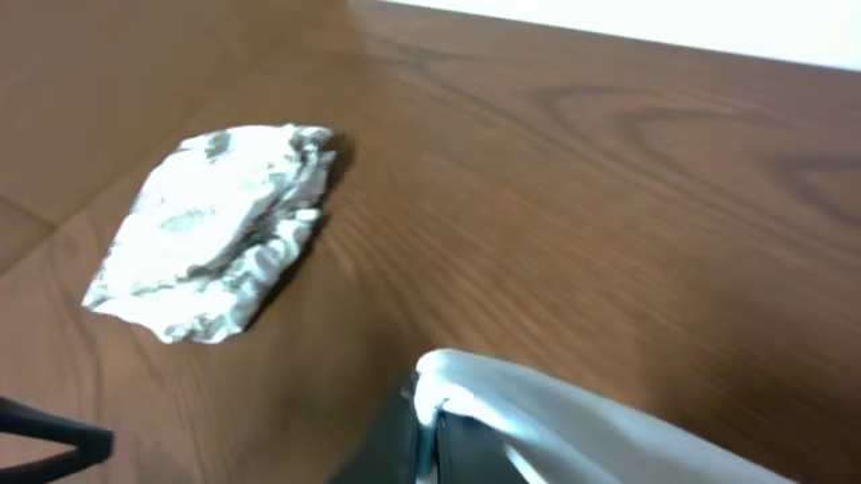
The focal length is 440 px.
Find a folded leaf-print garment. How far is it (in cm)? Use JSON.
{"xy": [215, 235], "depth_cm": 37.5}
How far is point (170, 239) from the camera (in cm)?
41.4
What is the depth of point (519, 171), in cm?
37.1
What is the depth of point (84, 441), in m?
0.21
